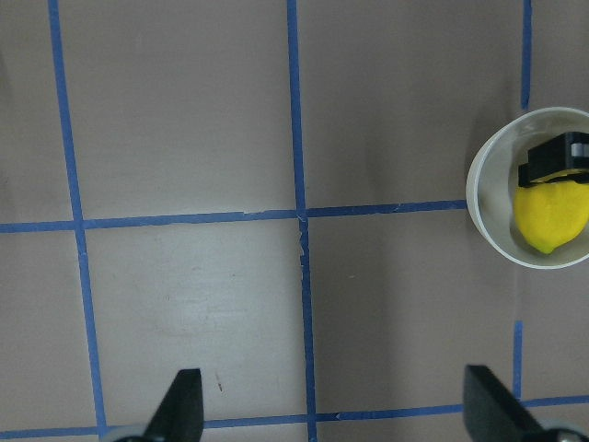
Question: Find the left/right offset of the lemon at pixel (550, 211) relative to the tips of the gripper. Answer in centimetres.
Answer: 23.2cm right

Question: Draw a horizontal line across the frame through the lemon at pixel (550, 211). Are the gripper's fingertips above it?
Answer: no

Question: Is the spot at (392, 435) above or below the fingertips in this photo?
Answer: below

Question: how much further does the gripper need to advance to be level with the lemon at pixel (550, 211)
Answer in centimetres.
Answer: 26.1cm

